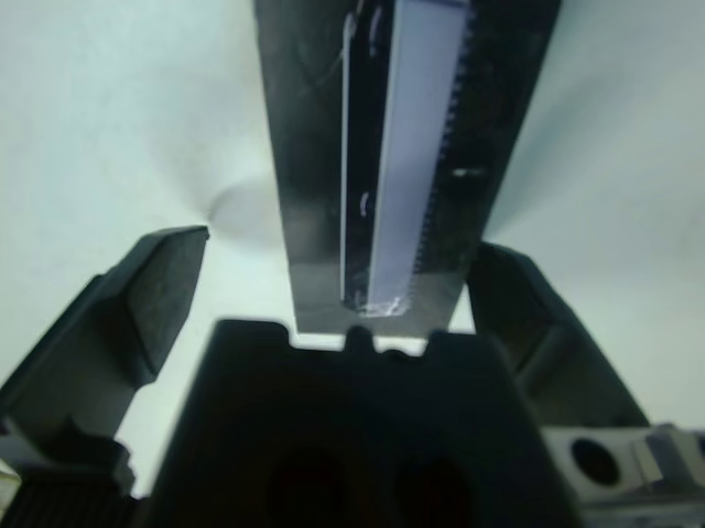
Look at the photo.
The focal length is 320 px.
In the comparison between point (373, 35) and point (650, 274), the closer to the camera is point (373, 35).
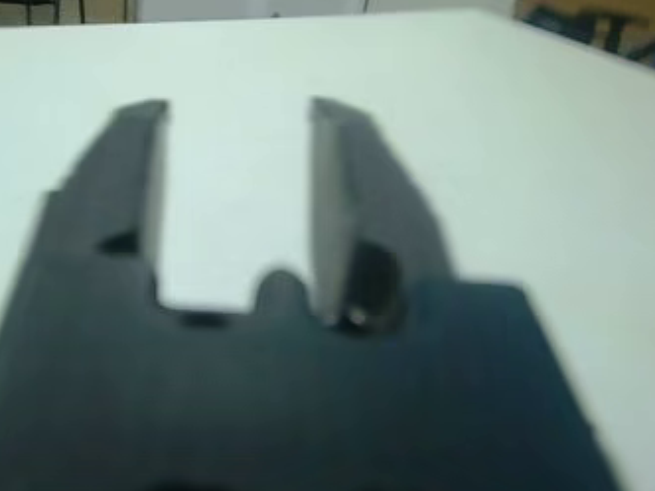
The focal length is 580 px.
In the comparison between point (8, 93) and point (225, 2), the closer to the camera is point (8, 93).
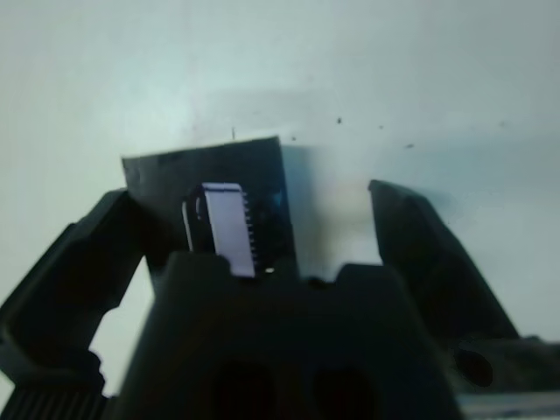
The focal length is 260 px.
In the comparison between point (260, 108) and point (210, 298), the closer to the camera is point (210, 298).
